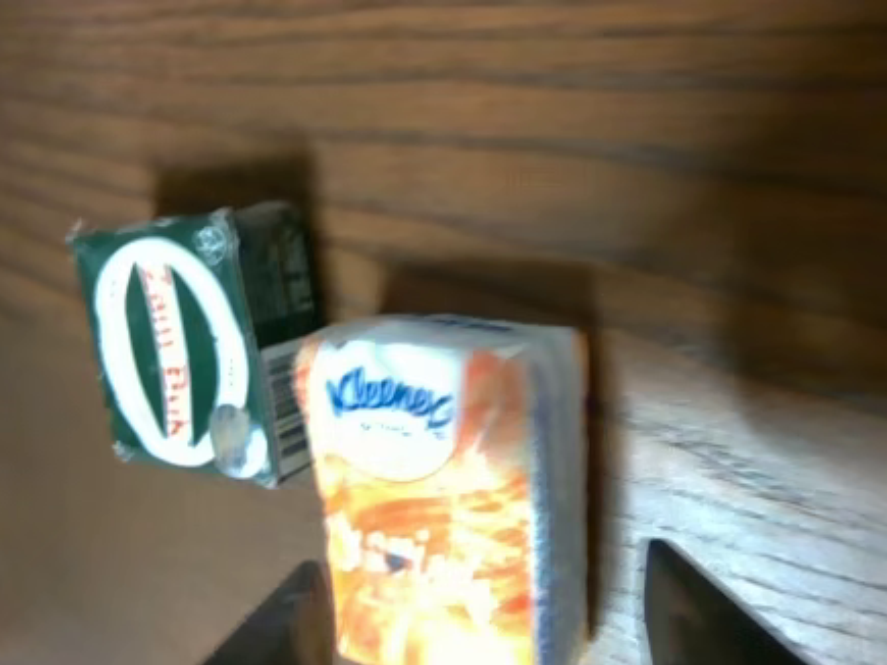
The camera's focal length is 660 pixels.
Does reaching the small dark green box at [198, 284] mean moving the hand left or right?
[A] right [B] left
B
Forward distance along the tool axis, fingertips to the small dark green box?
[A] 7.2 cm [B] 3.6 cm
A
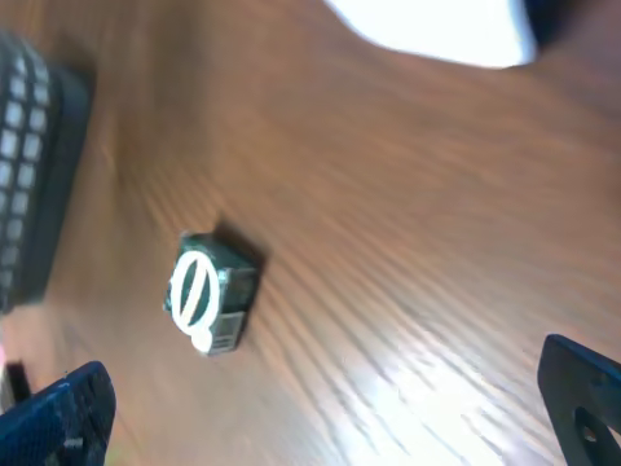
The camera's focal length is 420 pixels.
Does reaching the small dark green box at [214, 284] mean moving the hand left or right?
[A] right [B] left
B
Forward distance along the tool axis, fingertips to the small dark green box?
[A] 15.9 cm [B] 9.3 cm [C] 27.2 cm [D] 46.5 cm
A
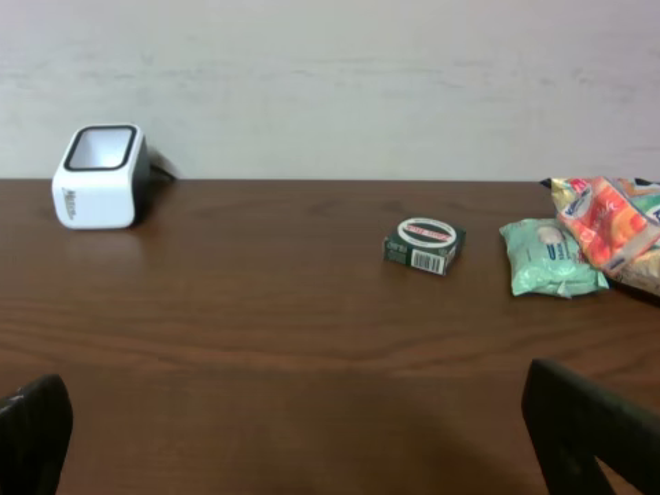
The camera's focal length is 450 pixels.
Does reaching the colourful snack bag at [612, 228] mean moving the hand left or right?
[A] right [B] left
A
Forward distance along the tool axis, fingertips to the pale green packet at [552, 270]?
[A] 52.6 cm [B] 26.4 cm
B
